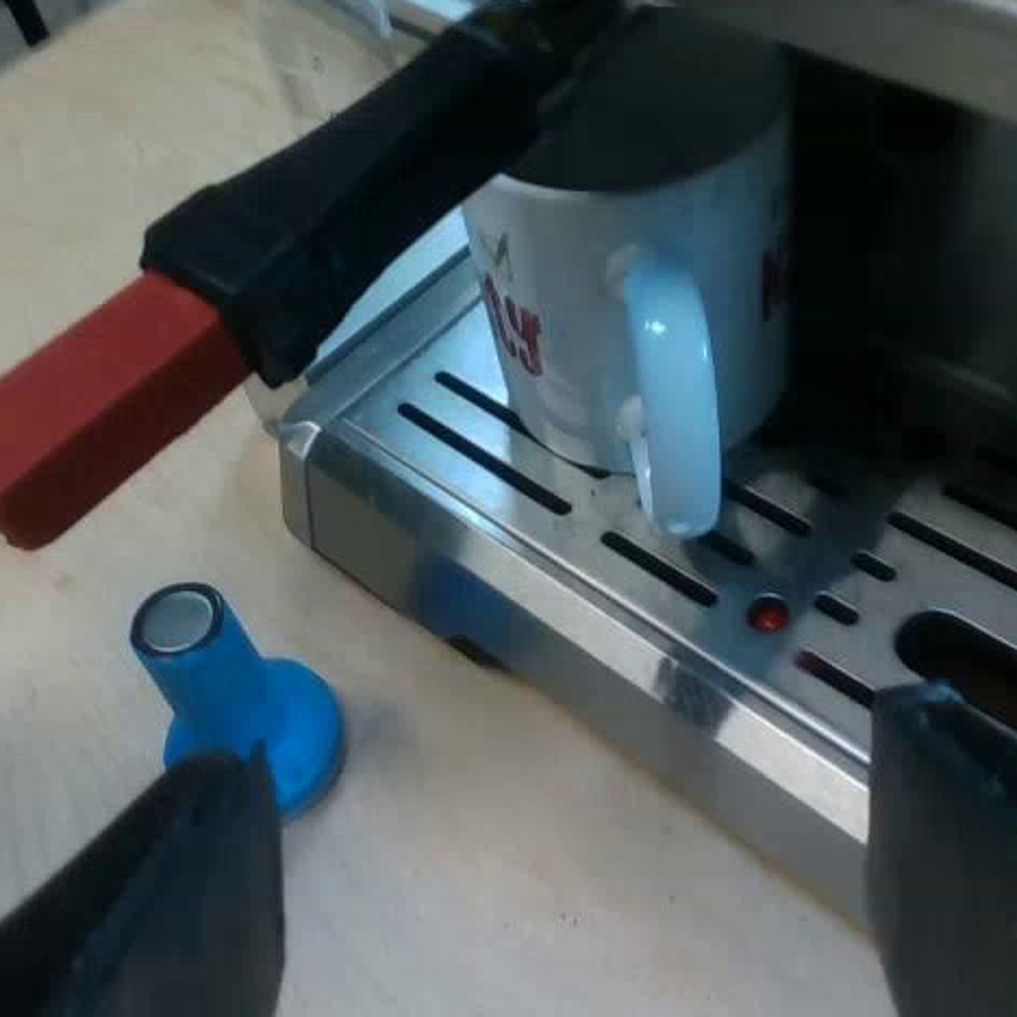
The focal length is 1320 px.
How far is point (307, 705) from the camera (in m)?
0.373
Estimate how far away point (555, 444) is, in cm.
36.3
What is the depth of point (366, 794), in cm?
37.4
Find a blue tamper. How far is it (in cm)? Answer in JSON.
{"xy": [237, 700], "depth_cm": 35.0}
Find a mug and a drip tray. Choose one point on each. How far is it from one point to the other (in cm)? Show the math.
Mug: pixel (637, 309), depth ≈ 28.0 cm
Drip tray: pixel (729, 657), depth ≈ 32.0 cm
Difference across the image ≈ 8.2 cm
Depth difference = 32.0 - 28.0 = 4.0 cm
Distance = √(difference across the image² + depth difference²) = √(8.2² + 4.0²) = 9.1 cm
